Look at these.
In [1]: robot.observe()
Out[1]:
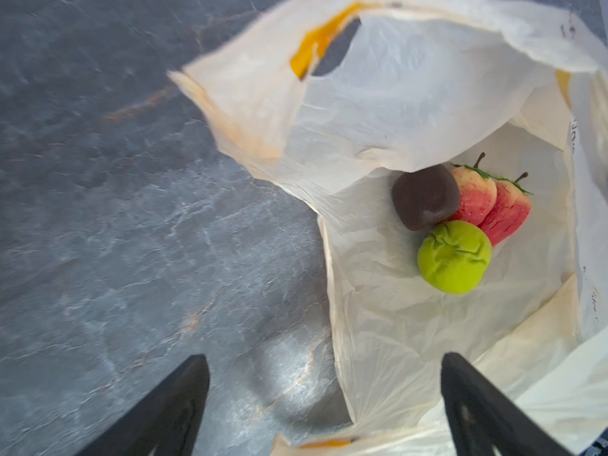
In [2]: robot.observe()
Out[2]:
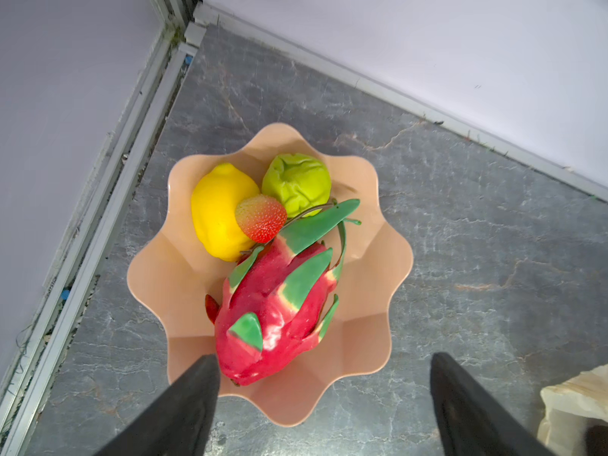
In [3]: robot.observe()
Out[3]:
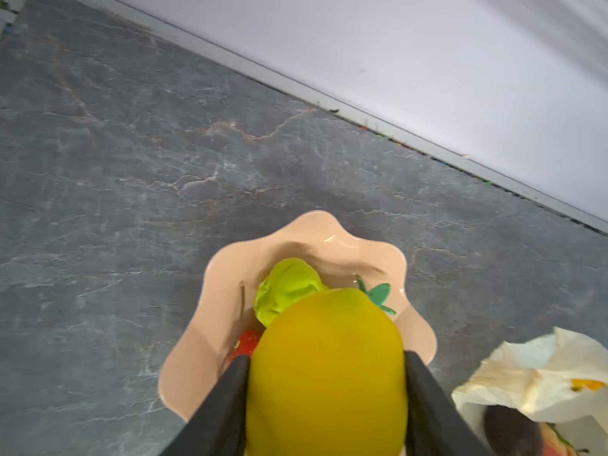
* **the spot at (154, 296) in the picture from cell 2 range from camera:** 23.3 cm.
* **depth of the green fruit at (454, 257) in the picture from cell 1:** 23.4 cm.
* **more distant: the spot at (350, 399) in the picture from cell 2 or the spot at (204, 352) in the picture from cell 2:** The spot at (350, 399) in the picture from cell 2.
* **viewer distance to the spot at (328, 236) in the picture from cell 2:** 25.6 cm.
